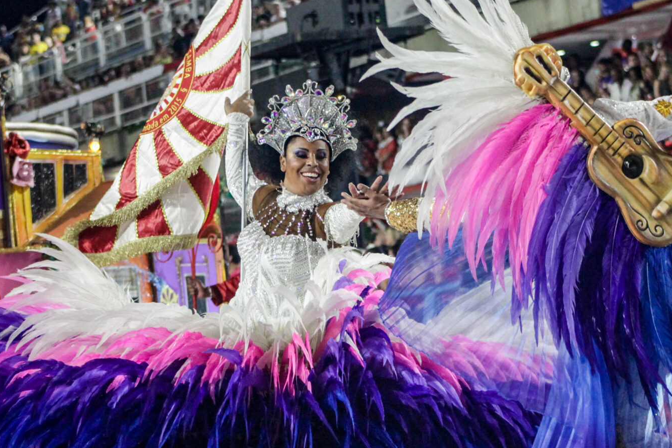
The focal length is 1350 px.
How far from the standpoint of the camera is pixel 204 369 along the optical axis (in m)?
4.41

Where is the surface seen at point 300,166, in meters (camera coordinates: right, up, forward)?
(-0.15, 0.24, 5.54)

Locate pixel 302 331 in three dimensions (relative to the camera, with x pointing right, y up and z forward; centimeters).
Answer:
(-11, -36, 454)

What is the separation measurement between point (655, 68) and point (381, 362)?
1122 cm

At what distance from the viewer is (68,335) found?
471cm

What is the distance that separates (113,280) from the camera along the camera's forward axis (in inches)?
204

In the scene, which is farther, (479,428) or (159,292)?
(159,292)

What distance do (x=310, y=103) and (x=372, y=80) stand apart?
1089 cm

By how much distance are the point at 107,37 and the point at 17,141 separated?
15438mm

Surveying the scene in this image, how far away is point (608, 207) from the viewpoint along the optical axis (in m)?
4.17

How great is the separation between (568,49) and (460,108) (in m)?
13.6

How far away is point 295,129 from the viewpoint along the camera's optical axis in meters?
5.59

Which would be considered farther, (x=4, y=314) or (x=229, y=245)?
(x=229, y=245)

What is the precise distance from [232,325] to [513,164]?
112 cm

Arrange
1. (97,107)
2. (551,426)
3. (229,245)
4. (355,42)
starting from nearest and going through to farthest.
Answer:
(551,426) → (355,42) → (229,245) → (97,107)

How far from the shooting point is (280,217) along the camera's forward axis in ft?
18.1

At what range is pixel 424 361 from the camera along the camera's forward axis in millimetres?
4469

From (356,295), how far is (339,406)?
54 centimetres

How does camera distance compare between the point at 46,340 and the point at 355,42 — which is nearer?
the point at 46,340

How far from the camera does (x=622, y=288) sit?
409cm

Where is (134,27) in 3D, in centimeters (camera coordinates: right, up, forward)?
(-358, 350, 2390)

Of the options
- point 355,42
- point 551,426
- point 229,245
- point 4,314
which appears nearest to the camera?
point 551,426

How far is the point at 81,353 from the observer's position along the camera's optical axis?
4.64 metres
